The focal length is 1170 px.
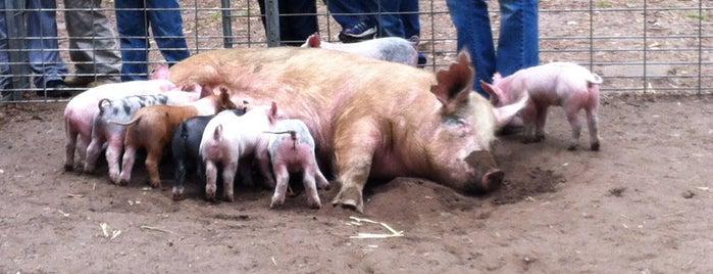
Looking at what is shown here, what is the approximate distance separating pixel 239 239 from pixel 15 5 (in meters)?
4.19

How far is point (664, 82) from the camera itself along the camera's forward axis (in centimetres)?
852

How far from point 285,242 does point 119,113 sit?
1527 millimetres

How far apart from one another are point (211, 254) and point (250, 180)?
123 centimetres

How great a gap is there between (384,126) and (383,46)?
1473mm

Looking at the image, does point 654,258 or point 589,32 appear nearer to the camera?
point 654,258

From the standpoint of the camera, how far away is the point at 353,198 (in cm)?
554

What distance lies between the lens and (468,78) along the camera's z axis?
234 inches

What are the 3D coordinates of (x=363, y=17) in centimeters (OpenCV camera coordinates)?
(5, -86, 848)

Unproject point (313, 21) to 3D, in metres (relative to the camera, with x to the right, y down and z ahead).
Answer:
(-0.32, -0.85, 8.62)

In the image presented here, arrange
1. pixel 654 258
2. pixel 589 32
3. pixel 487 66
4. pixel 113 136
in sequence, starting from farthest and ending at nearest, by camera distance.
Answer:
pixel 589 32, pixel 487 66, pixel 113 136, pixel 654 258

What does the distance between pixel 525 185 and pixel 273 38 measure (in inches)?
106

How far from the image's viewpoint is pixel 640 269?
4.58 metres

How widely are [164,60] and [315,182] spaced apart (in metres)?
3.90

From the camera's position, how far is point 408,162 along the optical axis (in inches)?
234

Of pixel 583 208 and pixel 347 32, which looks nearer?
pixel 583 208

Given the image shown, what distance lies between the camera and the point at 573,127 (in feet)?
21.0

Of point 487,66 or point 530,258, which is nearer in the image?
point 530,258

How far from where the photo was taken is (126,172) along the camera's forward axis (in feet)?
19.5

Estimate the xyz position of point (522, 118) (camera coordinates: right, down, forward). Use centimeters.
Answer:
(94, -11, 663)

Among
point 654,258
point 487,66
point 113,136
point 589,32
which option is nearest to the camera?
point 654,258

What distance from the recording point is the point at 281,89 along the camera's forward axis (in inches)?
259

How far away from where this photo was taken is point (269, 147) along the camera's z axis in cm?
569
